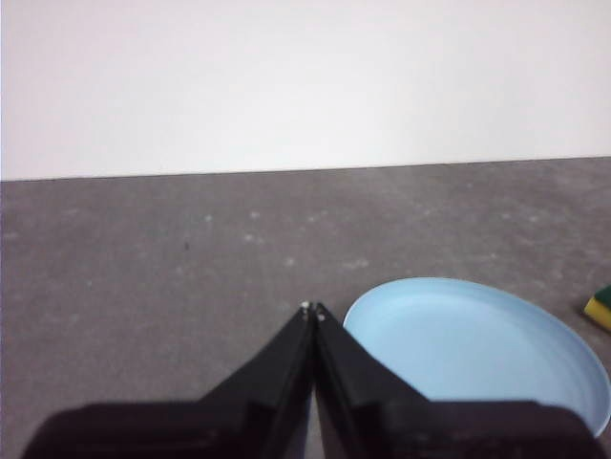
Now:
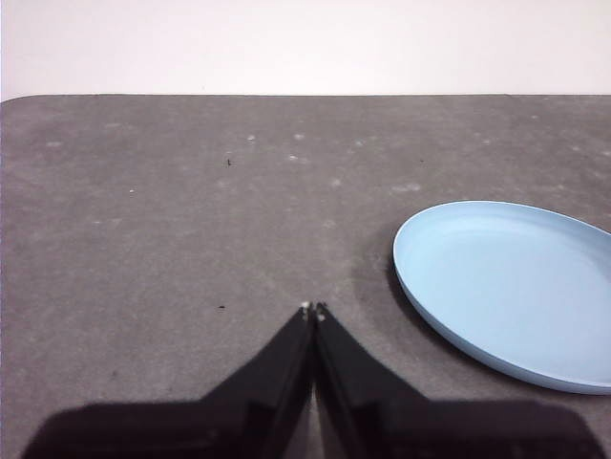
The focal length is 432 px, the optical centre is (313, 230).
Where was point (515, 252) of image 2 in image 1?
[453, 326]
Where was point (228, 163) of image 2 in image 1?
[186, 247]
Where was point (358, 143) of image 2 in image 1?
[310, 220]
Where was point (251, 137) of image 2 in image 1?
[208, 218]
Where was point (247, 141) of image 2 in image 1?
[205, 222]
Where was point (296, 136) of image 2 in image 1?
[252, 214]
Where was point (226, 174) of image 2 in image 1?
[184, 259]
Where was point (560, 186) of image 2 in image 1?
[493, 255]
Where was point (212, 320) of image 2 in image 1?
hidden
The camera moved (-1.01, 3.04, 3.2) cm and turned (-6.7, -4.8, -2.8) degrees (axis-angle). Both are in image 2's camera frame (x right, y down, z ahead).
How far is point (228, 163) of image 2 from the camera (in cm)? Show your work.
Match in image 1: (186, 247)
Lens distortion: small
Corrected for the turn = (186, 247) rotated by (6.7, 4.8, 2.8) degrees = (225, 191)
Disparity in y = 191 - 163 = 28 px
Pixels from centre = 191 - 230 = -39 px
Depth = (focal length × move down - pixels from centre × move ahead) / disparity = (432 × 3.04 - (-39) × 3.2) / 28 = (1313.28 - (-124.8)) / 28 = 1438.08 / 28 = 51.4 cm
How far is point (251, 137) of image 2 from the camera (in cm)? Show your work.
Match in image 1: (208, 218)
Lens distortion: small
Corrected for the turn = (208, 218) rotated by (6.7, 4.8, 2.8) degrees = (247, 163)
Disparity in y = 163 - 137 = 26 px
Pixels from centre = 163 - 230 = -67 px
Depth = (focal length × move down - pixels from centre × move ahead) / disparity = (432 × 3.04 - (-67) × 3.2) / 26 = (1313.28 - (-214.4)) / 26 = 1527.68 / 26 = 58.8 cm
